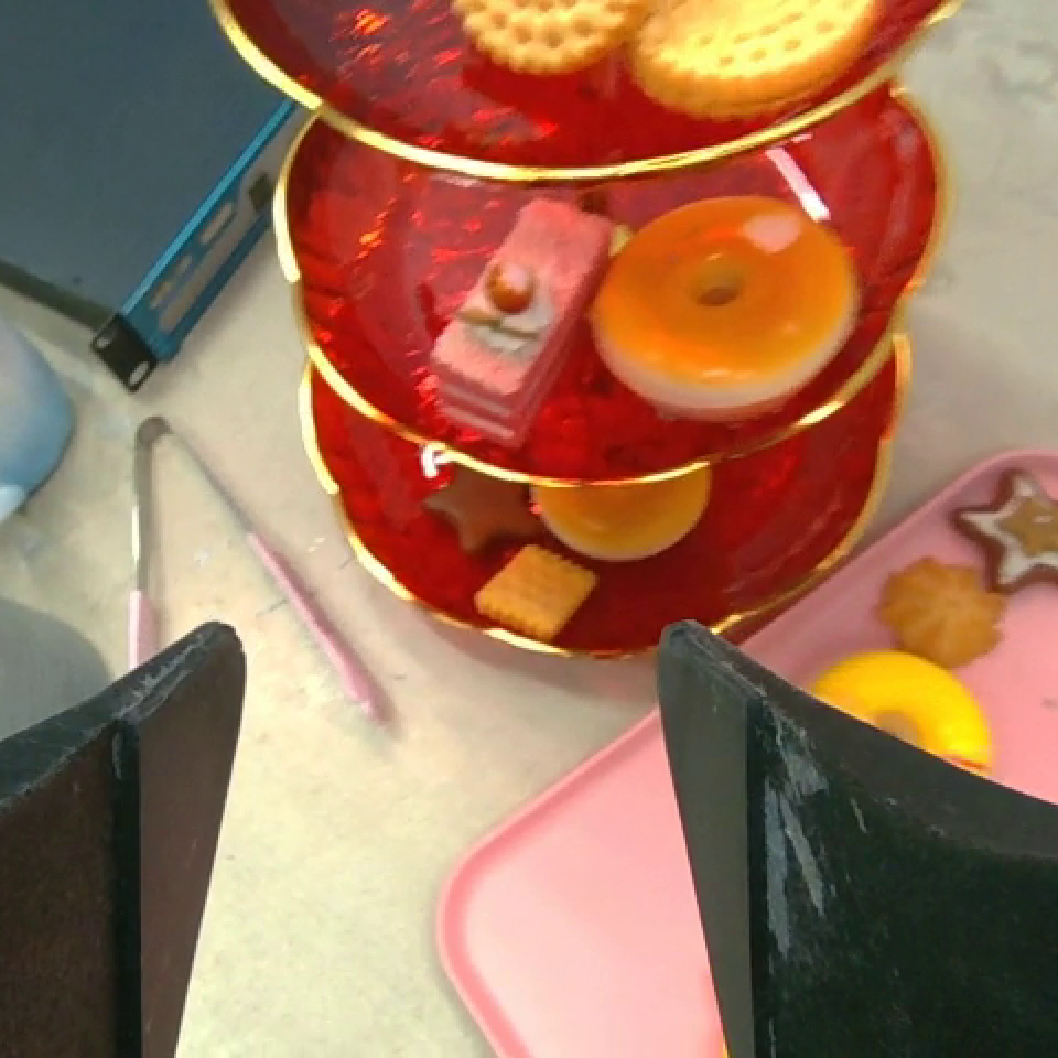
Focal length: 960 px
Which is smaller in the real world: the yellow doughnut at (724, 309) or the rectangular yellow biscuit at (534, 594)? the rectangular yellow biscuit
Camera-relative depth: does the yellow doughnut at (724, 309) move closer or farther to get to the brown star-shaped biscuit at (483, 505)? farther
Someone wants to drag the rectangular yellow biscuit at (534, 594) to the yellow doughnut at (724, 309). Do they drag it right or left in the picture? right
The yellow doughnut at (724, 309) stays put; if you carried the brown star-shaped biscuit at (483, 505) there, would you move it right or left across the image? right
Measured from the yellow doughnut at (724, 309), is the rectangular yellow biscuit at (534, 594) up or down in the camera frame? down
